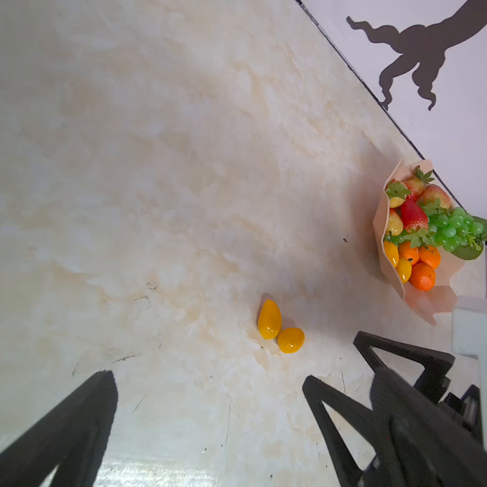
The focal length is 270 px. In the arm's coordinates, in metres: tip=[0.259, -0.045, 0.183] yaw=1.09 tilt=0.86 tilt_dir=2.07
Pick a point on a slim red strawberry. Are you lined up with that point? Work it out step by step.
Slim red strawberry: pixel (412, 214)
Going straight down, the gripper lands at: (132, 333)
Error right in the image ≈ 0.393 m
Error up in the image ≈ 0.146 m
Image right, in the arm's axes = (cos(yaw), sin(yaw)) = (cos(1.09), sin(1.09)) = (0.462, 0.887)
Image up, in the arm's axes = (-sin(yaw), cos(yaw)) = (-0.887, 0.462)
Move = error right · image right + error up · image up = 0.393 · (0.462, 0.887) + 0.146 · (-0.887, 0.462) = (0.052, 0.416) m
New position = tip + move = (0.259, -0.045) + (0.052, 0.416) = (0.311, 0.371) m
Length of the move = √(0.052² + 0.416²) = 0.419 m
Lined up (within 0.02 m)? 0.419 ≥ 0.02, so no
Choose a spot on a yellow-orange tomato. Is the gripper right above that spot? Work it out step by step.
Yellow-orange tomato: pixel (292, 337)
Going straight down, the gripper lands at: (132, 333)
Error right in the image ≈ 0.170 m
Error up in the image ≈ -0.013 m
Image right, in the arm's axes = (cos(yaw), sin(yaw)) = (cos(1.09), sin(1.09)) = (0.462, 0.887)
Image up, in the arm's axes = (-sin(yaw), cos(yaw)) = (-0.887, 0.462)
Move = error right · image right + error up · image up = 0.170 · (0.462, 0.887) + (-0.013) · (-0.887, 0.462) = (0.090, 0.145) m
New position = tip + move = (0.259, -0.045) + (0.090, 0.145) = (0.349, 0.100) m
Length of the move = √(0.090² + 0.145²) = 0.171 m
Lined up (within 0.02 m)? 0.171 ≥ 0.02, so no
